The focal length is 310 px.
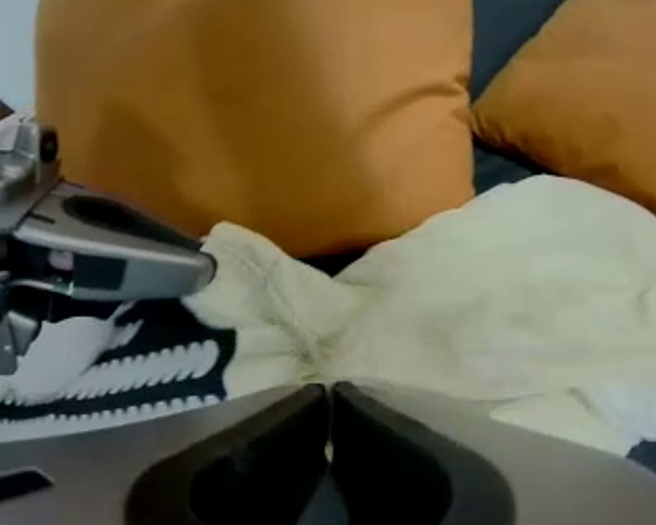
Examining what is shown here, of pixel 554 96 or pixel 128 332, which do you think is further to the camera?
pixel 128 332

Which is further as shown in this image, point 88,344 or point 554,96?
point 88,344

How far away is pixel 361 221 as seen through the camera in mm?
294

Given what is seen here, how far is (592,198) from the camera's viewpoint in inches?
9.04

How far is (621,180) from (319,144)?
28.5 centimetres

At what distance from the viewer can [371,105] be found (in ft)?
0.80

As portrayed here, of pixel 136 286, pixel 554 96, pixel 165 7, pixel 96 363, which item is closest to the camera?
pixel 136 286

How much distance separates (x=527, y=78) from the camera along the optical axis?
0.30 m

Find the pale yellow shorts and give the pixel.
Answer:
[530,298]

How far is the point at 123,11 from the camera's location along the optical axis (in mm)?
217

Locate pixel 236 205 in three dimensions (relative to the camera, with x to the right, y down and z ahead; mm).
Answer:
(-86, -52, 284)

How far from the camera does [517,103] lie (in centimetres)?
31.2

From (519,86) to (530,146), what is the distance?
78 millimetres

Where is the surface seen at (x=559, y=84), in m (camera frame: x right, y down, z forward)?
(0.254, -0.188, 0.265)

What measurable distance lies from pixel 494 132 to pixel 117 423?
1.783 feet

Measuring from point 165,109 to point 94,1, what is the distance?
165mm

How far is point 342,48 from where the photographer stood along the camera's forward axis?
22.7 centimetres

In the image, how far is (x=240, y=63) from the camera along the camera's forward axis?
22.9 centimetres
